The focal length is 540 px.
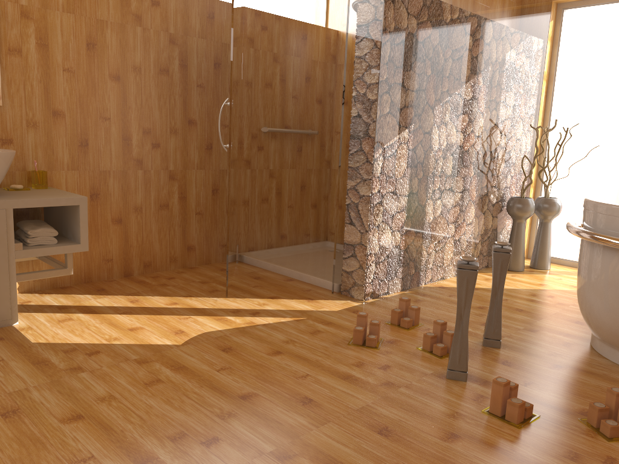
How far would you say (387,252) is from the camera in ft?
10.1

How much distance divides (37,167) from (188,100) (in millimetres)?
1016

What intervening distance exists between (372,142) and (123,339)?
1573mm

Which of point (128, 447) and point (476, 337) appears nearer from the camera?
point (128, 447)

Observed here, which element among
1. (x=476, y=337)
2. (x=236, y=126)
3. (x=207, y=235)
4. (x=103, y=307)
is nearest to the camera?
(x=476, y=337)

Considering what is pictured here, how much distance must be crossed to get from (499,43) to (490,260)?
1.53 metres

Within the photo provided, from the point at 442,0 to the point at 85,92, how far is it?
208 cm

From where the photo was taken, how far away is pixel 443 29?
10.2ft

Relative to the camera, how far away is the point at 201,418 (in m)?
1.71

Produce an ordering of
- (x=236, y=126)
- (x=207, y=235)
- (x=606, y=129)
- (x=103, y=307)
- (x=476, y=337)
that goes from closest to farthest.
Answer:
(x=476, y=337) < (x=103, y=307) < (x=236, y=126) < (x=207, y=235) < (x=606, y=129)

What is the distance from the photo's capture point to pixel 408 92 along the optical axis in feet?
9.75

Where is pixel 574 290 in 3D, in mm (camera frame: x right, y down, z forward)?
(1730, 381, 3499)

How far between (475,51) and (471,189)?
886mm

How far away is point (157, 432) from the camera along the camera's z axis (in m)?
1.62

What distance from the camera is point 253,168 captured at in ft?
12.7

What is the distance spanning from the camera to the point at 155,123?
329 cm

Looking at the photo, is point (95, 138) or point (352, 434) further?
point (95, 138)

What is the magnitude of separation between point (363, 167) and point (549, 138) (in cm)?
214

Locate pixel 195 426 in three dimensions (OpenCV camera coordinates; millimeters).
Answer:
(-353, 603, 1659)

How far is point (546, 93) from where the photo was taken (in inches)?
166

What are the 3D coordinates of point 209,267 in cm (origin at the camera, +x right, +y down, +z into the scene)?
(-68, 24, 365)

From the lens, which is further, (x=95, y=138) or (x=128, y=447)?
(x=95, y=138)

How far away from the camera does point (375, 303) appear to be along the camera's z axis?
3.01 m
